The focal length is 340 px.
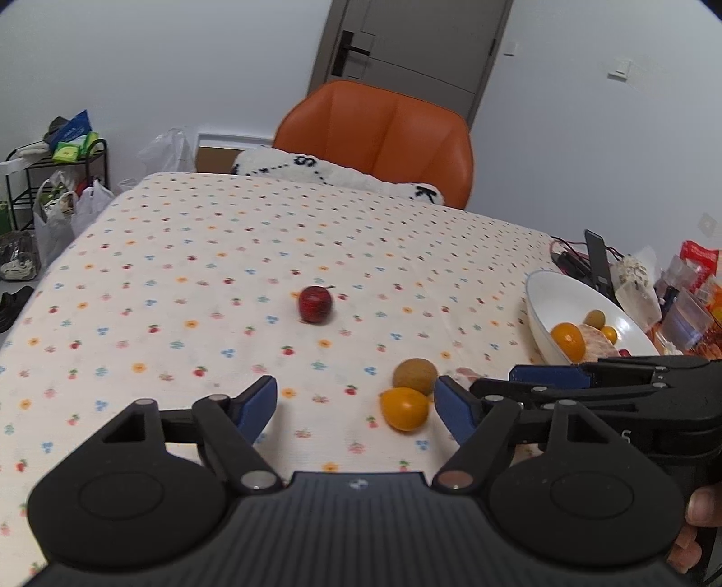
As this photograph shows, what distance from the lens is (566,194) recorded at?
1.038 m

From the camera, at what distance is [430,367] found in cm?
19.7

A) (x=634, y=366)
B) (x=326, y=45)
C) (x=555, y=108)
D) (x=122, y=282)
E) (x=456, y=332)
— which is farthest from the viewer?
(x=326, y=45)

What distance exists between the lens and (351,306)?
256 millimetres

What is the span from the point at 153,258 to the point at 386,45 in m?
1.590

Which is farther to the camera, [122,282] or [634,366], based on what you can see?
[122,282]

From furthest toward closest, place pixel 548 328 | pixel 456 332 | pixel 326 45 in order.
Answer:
pixel 326 45, pixel 548 328, pixel 456 332

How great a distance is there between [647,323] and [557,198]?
886mm

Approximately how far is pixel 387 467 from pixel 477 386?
0.211ft

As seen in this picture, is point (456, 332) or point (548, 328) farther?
point (548, 328)

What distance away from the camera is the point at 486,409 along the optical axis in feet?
0.343

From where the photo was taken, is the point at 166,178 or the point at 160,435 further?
the point at 166,178

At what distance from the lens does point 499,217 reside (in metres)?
1.410

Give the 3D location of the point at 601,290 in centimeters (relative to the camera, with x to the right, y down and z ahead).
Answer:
(37.0, -1.8, 41.4)

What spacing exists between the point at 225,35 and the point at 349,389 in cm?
164.5

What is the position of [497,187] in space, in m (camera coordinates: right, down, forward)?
(0.654, -0.536, 1.417)

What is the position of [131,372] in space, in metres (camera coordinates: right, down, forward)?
(-0.129, 0.040, 0.157)

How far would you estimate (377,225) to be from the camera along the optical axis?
390 mm

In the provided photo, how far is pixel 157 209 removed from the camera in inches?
11.82

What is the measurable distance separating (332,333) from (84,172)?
167.3 centimetres

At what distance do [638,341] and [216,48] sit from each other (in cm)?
174.6

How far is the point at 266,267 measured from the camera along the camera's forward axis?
0.880ft

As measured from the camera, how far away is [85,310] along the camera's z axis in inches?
6.92
